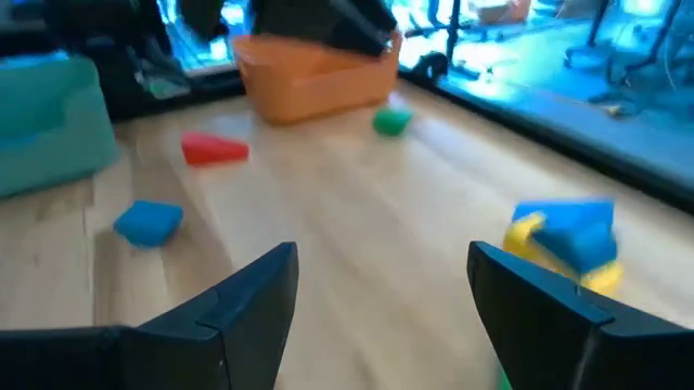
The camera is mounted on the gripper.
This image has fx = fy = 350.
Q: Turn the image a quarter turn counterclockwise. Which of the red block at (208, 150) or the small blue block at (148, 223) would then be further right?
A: The small blue block
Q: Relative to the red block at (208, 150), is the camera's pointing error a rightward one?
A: Yes
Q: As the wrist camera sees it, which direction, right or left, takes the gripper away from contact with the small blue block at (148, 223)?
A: Right
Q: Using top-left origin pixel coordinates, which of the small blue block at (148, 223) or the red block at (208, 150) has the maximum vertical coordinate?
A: The small blue block
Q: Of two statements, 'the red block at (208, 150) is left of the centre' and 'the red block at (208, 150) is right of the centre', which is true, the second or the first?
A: The first
